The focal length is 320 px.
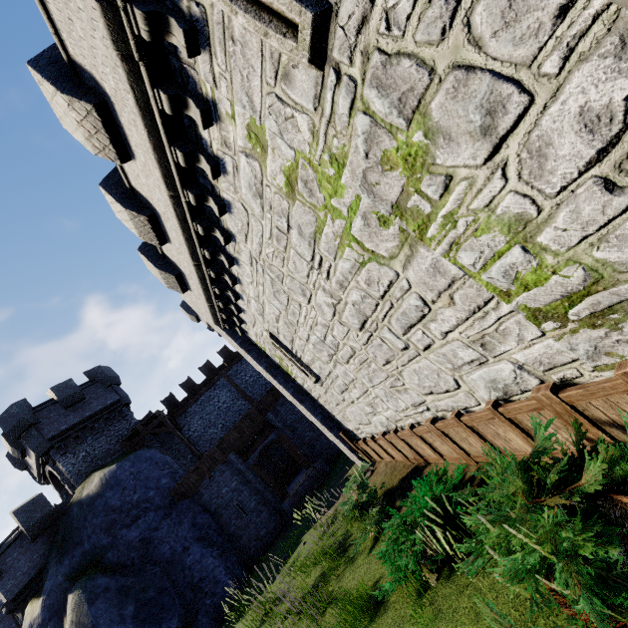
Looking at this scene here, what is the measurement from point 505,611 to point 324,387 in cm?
729

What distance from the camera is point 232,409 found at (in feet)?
86.6

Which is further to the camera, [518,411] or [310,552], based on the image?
[310,552]

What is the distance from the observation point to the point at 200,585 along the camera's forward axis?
14506mm

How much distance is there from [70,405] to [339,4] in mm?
27127

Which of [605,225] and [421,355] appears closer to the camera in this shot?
[605,225]

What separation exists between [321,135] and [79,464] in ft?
83.5

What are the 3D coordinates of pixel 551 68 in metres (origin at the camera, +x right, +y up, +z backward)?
(1.57, 1.62, -2.09)

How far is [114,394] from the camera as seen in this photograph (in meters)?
24.0

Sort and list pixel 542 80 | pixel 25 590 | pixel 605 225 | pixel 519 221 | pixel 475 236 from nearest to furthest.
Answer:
1. pixel 542 80
2. pixel 605 225
3. pixel 519 221
4. pixel 475 236
5. pixel 25 590

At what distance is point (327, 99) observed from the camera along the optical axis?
3372 millimetres

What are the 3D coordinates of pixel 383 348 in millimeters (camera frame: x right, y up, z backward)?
(1340, -666, -6180)

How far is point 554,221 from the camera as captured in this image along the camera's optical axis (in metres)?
2.68

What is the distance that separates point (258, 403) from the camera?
20077mm

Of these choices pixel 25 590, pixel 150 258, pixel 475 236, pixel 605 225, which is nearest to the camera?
pixel 605 225

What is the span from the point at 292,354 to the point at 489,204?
26.7 ft

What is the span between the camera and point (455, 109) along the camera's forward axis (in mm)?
2629

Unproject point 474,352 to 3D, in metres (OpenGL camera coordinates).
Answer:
(2.26, -0.54, -4.48)

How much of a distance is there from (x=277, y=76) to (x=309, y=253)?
2.68 metres

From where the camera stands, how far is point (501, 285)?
344 cm

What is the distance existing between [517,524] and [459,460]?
4.63 meters

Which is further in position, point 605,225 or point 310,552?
point 310,552

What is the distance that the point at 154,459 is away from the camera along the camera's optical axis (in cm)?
1949
